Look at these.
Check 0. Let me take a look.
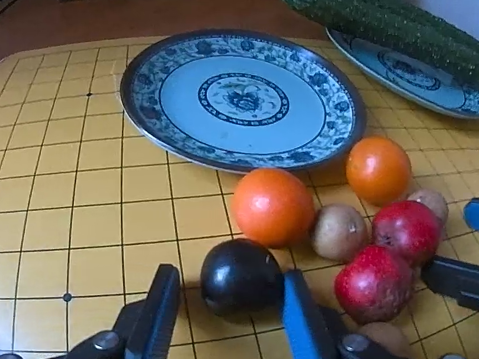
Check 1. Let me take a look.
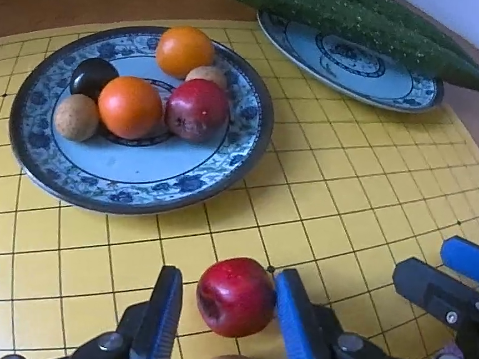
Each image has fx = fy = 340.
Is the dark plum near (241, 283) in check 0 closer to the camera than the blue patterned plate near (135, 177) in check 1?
Yep
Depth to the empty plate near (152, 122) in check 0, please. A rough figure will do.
Roughly 17 cm
